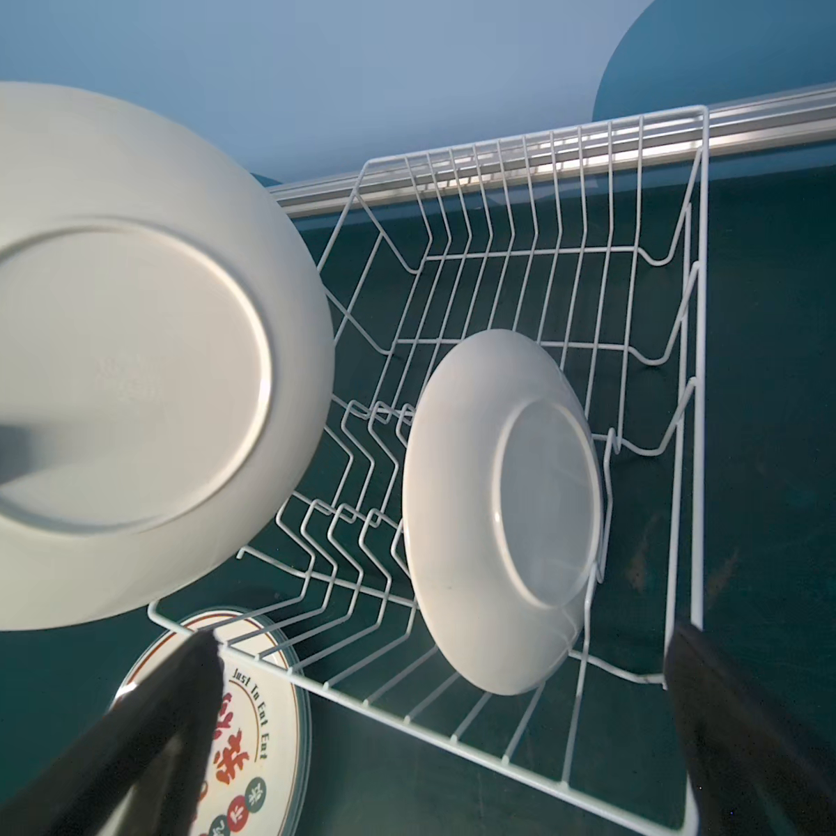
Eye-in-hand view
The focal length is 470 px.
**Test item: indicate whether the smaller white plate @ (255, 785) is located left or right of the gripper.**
Left

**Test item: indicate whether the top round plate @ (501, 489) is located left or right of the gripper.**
Right

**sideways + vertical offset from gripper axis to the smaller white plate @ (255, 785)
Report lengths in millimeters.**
Left 130 mm, then down 320 mm

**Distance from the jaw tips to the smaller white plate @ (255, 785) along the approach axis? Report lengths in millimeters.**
124 mm

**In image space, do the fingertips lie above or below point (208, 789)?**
Above

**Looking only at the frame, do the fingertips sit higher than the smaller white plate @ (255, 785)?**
Yes

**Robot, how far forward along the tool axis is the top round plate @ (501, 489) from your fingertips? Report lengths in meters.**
0.133 m

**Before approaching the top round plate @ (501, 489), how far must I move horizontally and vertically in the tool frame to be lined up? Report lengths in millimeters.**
Right 38 mm, then down 70 mm

